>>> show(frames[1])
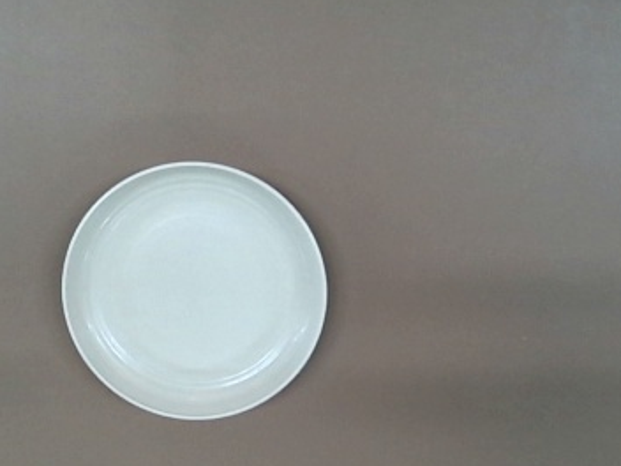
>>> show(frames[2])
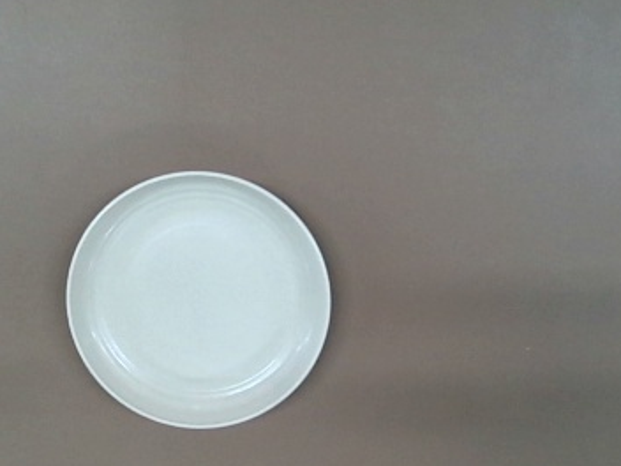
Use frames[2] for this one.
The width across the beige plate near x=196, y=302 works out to eight inches.
